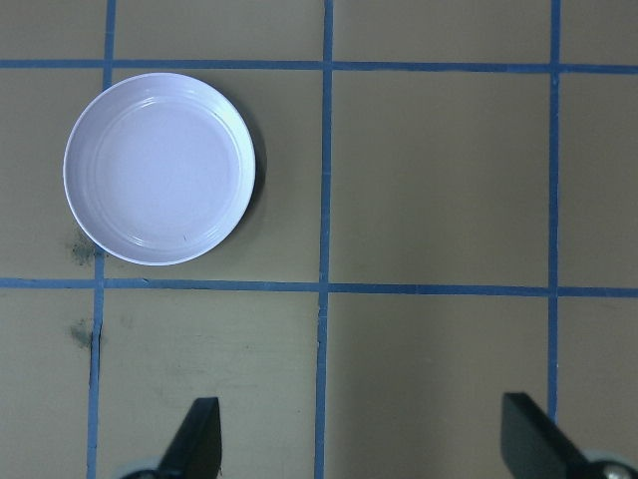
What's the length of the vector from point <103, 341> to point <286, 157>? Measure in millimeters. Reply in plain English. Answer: It's about 276 mm.
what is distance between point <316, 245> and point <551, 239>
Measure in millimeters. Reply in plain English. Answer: Straight line: 246 mm.
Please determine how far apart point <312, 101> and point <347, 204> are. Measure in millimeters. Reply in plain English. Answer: My estimate is 117 mm.
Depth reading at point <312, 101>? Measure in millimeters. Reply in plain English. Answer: Approximately 493 mm.
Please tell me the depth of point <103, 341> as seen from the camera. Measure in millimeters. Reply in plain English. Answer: Approximately 487 mm.
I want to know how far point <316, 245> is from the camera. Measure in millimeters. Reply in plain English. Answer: Around 486 mm.
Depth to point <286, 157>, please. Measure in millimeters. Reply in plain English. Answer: Approximately 491 mm.
